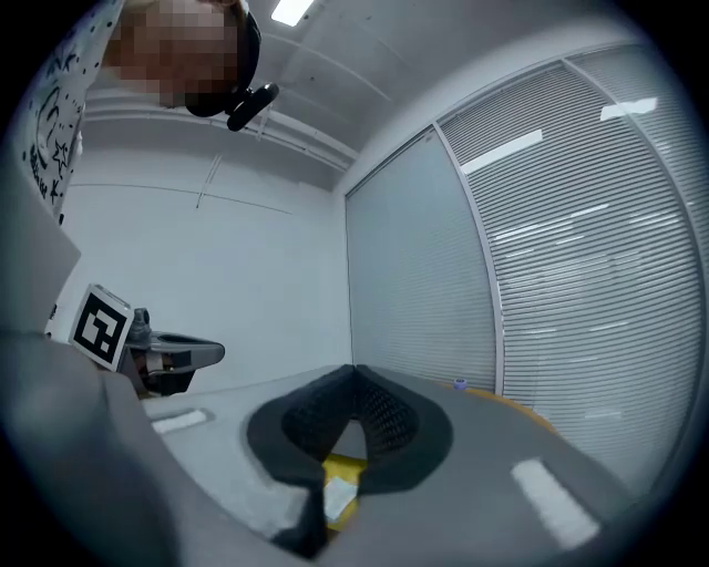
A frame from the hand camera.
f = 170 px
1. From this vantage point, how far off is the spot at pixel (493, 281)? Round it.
2 feet.
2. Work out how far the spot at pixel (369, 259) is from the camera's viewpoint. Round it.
4 feet.
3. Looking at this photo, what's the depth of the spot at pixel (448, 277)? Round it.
3 feet.
